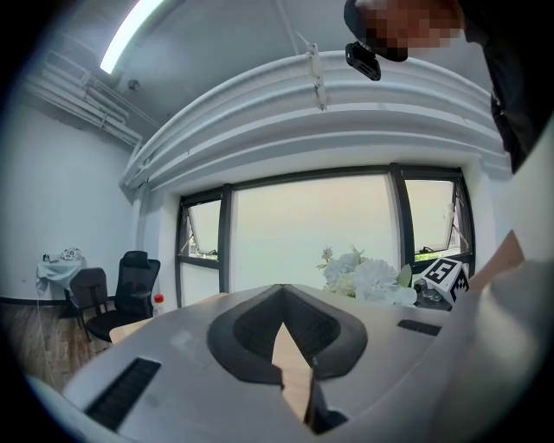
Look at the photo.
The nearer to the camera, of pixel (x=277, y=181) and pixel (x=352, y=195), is pixel (x=352, y=195).
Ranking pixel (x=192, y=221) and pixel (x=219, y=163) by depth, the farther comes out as pixel (x=192, y=221).
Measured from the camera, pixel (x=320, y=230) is 1.062 meters away.
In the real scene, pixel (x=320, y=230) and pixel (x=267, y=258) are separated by 0.538 meters, point to point.
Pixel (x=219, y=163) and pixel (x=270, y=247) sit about 0.927 meters from each other.
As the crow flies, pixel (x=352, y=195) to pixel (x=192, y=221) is 1.931 meters.
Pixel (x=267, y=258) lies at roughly 1.169 meters from the camera.
